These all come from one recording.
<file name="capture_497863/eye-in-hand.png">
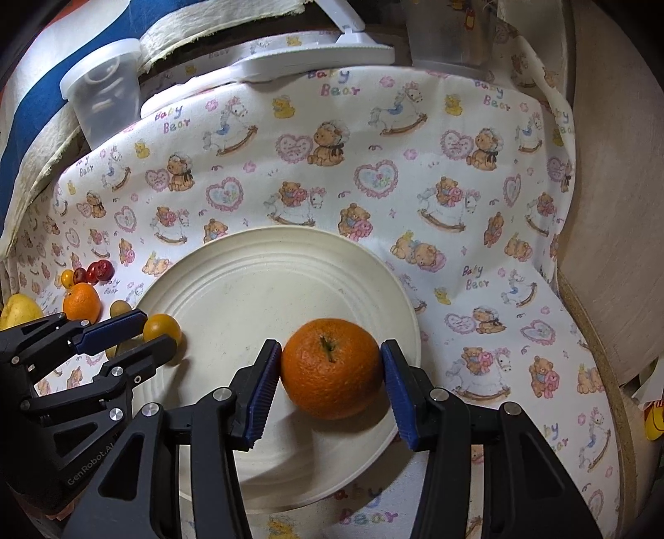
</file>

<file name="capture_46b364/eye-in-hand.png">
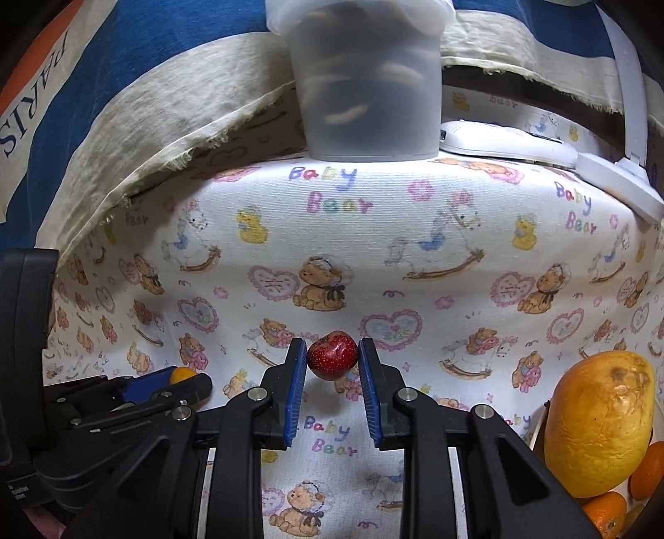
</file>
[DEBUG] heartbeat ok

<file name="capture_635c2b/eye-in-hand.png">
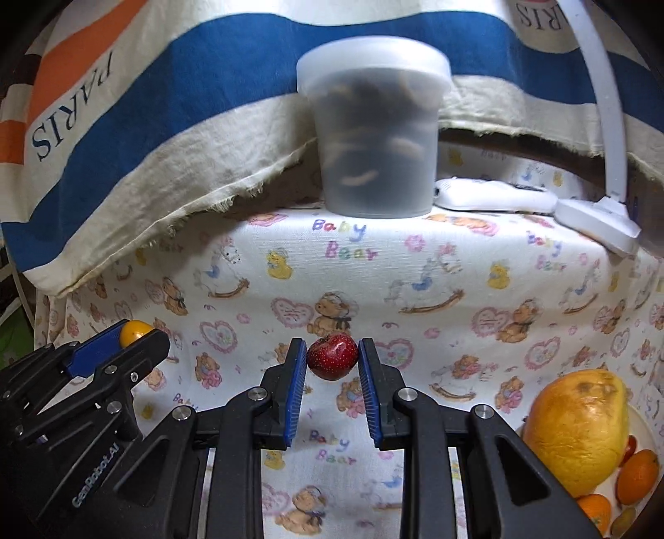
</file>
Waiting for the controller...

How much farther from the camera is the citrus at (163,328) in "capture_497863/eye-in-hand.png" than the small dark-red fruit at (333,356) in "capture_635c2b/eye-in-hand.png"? 1.0 in
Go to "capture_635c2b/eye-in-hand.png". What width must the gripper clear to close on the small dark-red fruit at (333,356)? 1.0 in
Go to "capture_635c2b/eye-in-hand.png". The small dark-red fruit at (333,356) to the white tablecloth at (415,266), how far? 2.6 in
